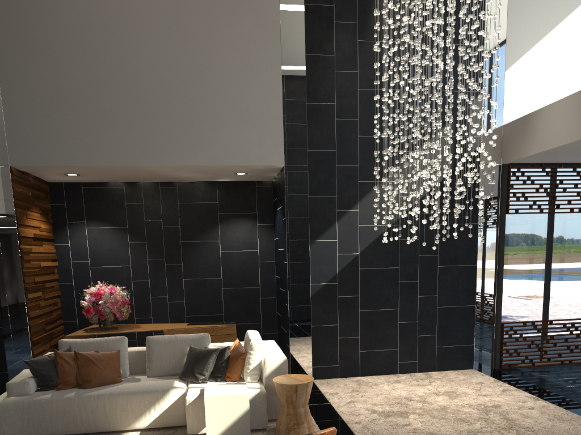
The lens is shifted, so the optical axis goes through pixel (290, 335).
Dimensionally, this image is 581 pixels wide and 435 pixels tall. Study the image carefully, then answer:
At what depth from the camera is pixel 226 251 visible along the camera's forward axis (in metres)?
7.44

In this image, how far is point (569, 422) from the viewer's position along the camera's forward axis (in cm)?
476

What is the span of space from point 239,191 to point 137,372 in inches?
130

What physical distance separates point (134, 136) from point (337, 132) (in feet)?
8.12

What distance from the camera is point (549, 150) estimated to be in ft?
18.6

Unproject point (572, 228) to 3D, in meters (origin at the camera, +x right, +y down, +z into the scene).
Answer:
(3.94, -1.49, 6.84)

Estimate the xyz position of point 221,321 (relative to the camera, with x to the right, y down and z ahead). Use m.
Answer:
(-1.07, -0.21, 7.60)

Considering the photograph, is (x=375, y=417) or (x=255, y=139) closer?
(x=375, y=417)

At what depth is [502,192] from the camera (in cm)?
655

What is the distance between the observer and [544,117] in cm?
566

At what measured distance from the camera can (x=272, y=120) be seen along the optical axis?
6.01 m

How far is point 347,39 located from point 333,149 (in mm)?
1296

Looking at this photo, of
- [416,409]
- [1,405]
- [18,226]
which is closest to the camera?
[1,405]

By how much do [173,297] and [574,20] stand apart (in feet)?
21.7

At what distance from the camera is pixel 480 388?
5.97m

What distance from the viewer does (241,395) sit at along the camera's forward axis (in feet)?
14.5

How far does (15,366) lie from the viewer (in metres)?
6.01

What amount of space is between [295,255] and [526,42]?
13.4 ft

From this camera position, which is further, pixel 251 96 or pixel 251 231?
pixel 251 231

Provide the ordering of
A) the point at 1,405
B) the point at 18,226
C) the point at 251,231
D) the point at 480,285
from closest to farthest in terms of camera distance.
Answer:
1. the point at 1,405
2. the point at 18,226
3. the point at 480,285
4. the point at 251,231

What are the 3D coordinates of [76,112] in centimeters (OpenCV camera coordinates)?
(-248, -258, 567)

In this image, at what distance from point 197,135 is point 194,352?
107 inches

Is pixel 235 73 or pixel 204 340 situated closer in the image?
pixel 204 340
